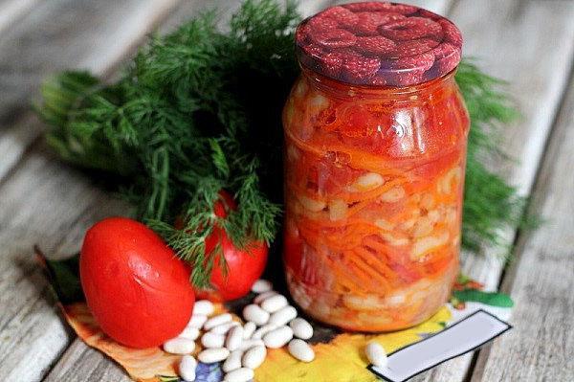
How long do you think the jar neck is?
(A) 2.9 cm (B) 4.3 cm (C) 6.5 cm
C
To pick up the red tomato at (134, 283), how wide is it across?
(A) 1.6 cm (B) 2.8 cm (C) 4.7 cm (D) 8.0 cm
C
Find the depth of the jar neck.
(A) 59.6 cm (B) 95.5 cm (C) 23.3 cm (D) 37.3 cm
A
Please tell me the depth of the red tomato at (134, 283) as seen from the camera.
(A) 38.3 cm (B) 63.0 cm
B
